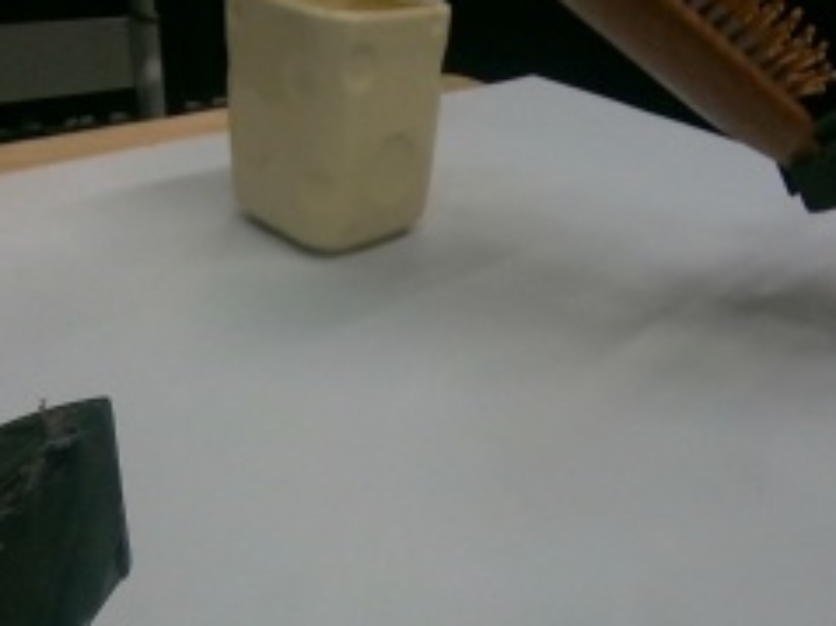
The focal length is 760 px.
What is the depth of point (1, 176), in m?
0.406
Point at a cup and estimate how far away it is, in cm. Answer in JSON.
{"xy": [337, 43], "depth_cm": 31.0}
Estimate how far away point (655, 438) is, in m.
0.286
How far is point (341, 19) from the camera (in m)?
0.304
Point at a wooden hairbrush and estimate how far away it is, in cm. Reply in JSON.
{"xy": [718, 40], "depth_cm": 27.3}
